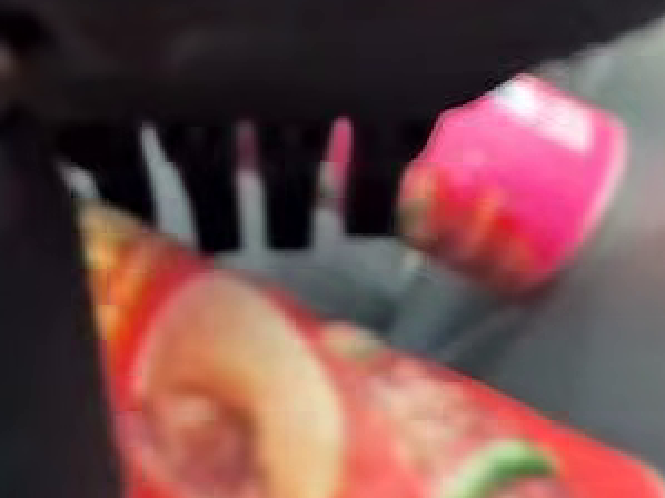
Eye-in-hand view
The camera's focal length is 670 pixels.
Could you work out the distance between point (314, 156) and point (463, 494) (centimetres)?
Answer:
6.1
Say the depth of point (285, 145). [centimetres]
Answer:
11.0
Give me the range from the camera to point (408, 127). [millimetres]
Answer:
100
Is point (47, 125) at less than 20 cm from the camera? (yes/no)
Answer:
Yes
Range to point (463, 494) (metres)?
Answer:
0.110
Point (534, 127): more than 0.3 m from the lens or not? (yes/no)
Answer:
No
